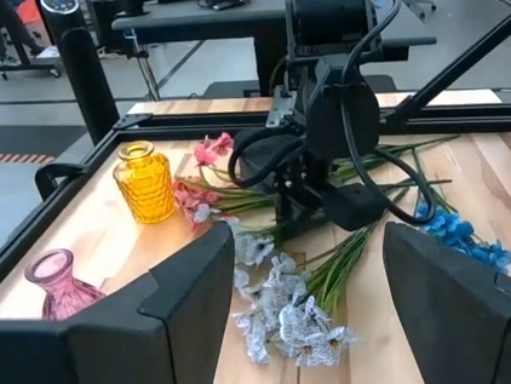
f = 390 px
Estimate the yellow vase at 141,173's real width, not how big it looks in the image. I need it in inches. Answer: Maybe 2.5 in.
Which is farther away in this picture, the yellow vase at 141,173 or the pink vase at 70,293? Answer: The yellow vase, it's more distant.
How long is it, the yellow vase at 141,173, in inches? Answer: 4.3 in or so.
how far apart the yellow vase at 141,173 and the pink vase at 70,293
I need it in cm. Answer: It comes to 19.2 cm.
